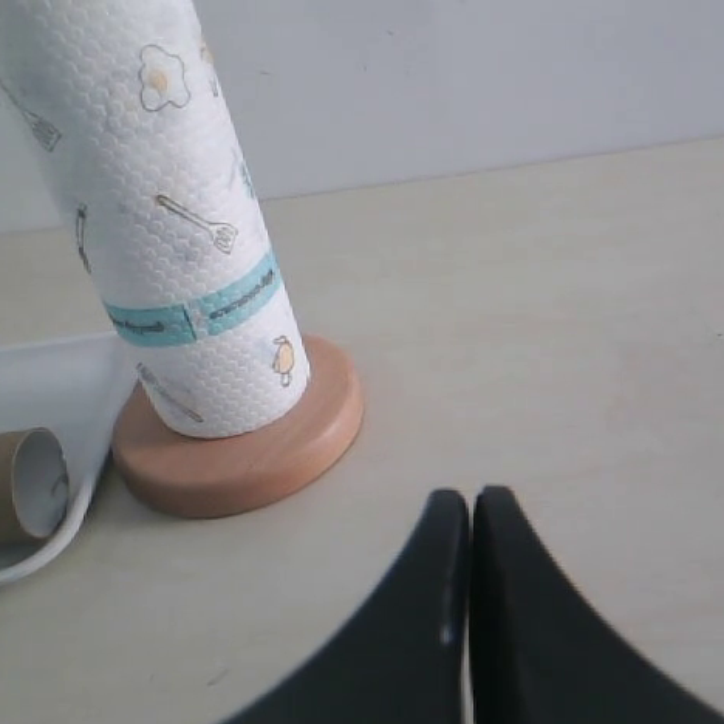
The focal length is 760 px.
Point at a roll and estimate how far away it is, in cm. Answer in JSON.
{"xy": [112, 84], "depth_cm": 26.4}
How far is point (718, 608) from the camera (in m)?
0.30
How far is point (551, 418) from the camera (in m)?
0.40
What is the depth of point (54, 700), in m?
0.29
